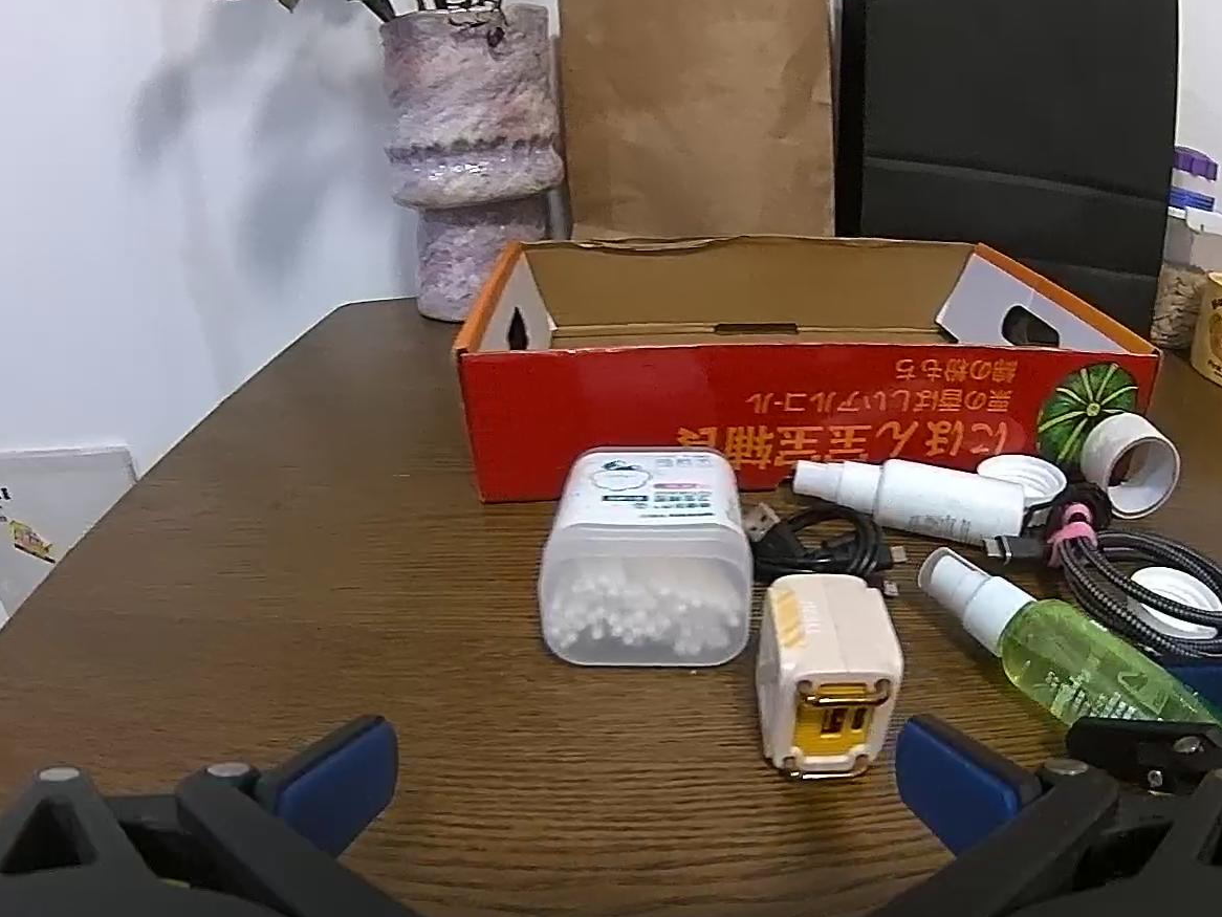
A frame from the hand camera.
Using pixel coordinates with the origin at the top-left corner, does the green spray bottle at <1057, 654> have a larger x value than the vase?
yes
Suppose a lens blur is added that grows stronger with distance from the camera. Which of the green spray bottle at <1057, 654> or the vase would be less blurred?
the green spray bottle
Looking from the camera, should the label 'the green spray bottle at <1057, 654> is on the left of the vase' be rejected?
yes
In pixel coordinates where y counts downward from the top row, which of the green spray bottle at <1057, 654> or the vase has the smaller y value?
the vase
